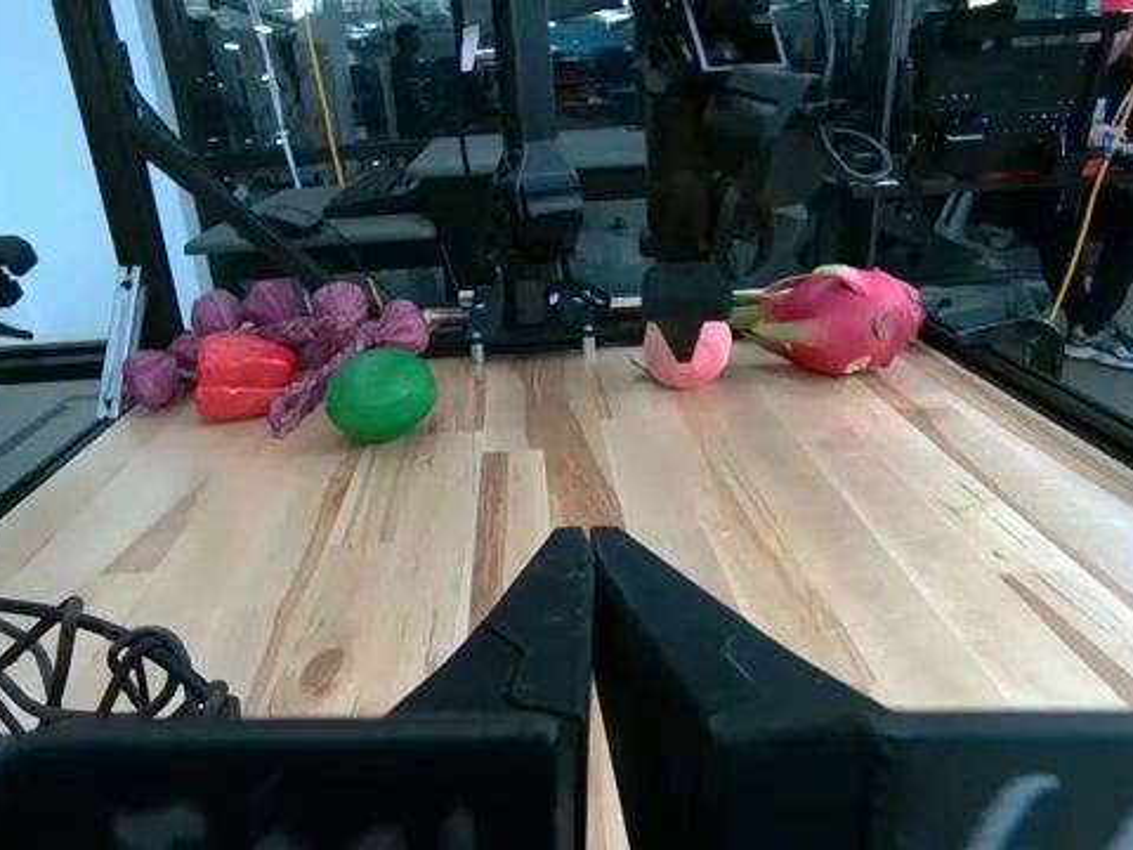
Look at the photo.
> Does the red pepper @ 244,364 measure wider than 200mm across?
No
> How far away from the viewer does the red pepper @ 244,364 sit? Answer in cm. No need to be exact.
61cm
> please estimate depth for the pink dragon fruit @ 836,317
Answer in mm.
606mm
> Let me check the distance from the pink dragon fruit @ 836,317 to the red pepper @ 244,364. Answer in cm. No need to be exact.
48cm
